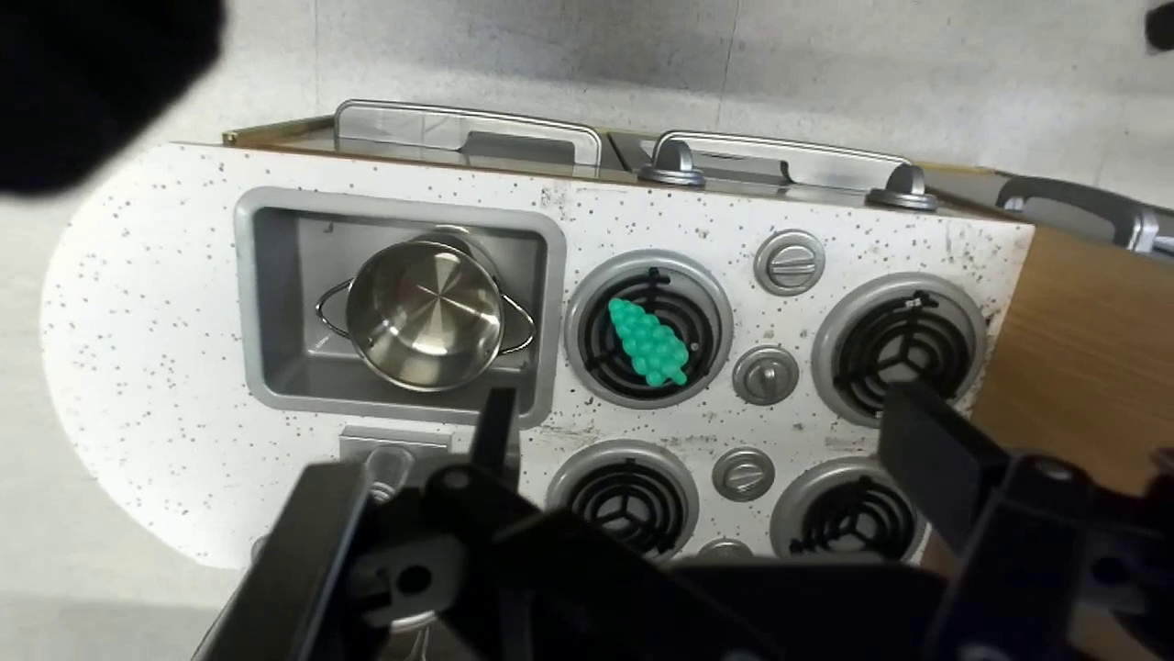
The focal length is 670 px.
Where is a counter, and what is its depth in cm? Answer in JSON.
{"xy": [147, 322], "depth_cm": 54.1}
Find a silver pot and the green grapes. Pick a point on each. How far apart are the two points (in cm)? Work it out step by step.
Silver pot: pixel (426, 316), depth: about 58.3 cm
Green grapes: pixel (647, 344), depth: about 49.9 cm
Offset across the image: about 18.6 cm
Depth offset = 58.3 - 49.9 = 8.4 cm
Straight-line distance = sqrt(offset across the image^2 + depth offset^2) = sqrt(18.6^2 + 8.4^2) = 20.4 cm
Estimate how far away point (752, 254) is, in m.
0.52
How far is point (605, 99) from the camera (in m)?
1.03
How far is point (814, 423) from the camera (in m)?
0.57
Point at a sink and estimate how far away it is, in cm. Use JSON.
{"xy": [249, 302], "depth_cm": 53.5}
